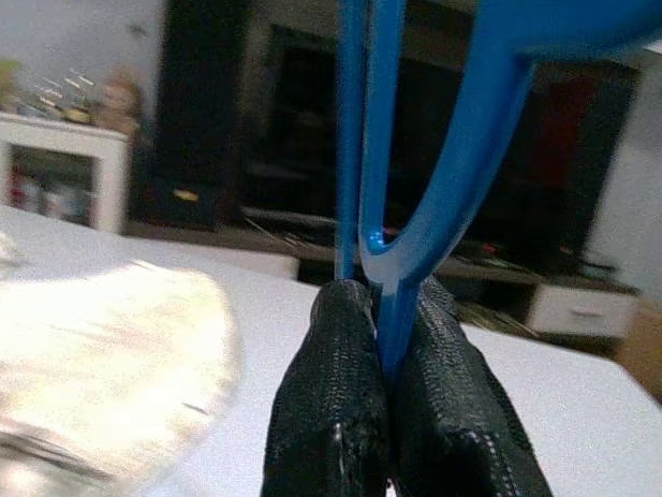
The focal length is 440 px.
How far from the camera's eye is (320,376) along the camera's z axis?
2.47 inches

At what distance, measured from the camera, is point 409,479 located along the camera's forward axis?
61 millimetres

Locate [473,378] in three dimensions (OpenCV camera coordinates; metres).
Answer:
(0.021, 0.019, 0.063)

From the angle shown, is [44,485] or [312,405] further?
[44,485]

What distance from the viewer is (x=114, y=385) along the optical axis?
32.9cm

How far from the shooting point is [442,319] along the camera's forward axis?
0.073 metres

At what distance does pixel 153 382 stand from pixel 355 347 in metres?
0.323

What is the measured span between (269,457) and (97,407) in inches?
11.57

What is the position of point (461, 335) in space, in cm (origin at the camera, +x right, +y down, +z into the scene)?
(2.1, 1.4, 7.1)

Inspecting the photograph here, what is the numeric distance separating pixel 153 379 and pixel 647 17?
366 millimetres

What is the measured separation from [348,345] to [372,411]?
0.038 ft

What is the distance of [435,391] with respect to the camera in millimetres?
61

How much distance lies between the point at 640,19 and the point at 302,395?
0.238 ft

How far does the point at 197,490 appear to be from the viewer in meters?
0.262

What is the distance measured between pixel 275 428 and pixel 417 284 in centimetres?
2.9

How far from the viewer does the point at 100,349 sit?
0.380 meters

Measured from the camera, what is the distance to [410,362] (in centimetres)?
6.7

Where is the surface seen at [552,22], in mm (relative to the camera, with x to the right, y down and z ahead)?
(32, -33, 63)

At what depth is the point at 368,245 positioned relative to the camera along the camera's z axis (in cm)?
8.4

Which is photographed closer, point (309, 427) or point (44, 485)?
point (309, 427)
